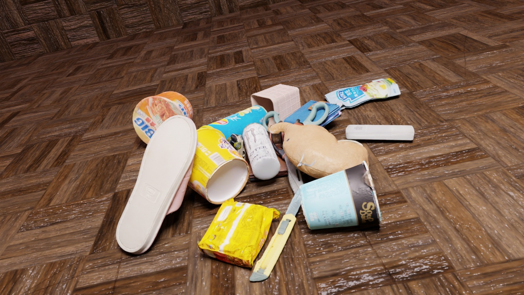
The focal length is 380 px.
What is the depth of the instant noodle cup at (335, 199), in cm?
64.3
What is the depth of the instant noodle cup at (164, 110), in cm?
104.6
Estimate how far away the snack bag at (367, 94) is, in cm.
105.5
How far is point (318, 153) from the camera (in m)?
0.713
